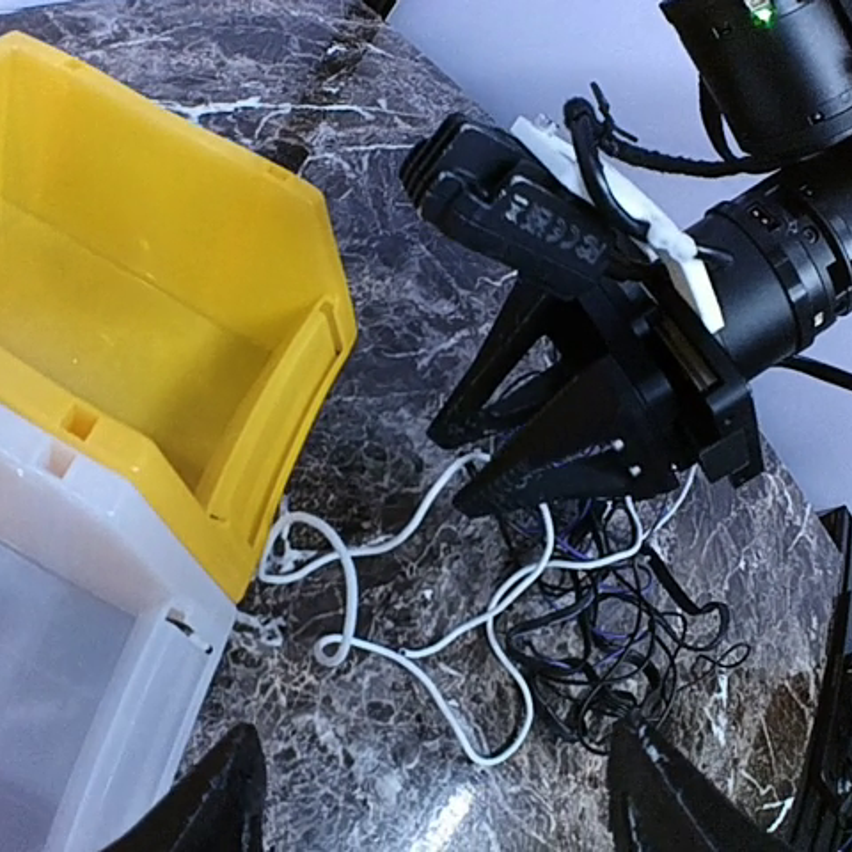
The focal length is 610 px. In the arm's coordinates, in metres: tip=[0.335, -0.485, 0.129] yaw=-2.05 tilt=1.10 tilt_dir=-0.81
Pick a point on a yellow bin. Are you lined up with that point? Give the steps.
Yellow bin: at (107, 265)
Spot straight below the gripper: (258, 761)
Gap right in the picture ≈ -0.092 m
Gap up in the picture ≈ 0.174 m
Picture right, in the arm's axes = (cos(yaw), sin(yaw)) = (cos(-2.05), sin(-2.05)) = (-0.461, -0.887)
Picture up, in the arm's axes = (-sin(yaw), cos(yaw)) = (0.887, -0.461)
Move = gap right · picture right + gap up · picture up = -0.092 · (-0.461, -0.887) + 0.174 · (0.887, -0.461) = (0.197, 0.001) m
Target = tip + move = (0.335, -0.485) + (0.197, 0.001) = (0.532, -0.484) m
Length of the move = √(0.197² + 0.001²) = 0.197 m
Lined up (within 0.02 m)? 0.197 ≥ 0.02, so no
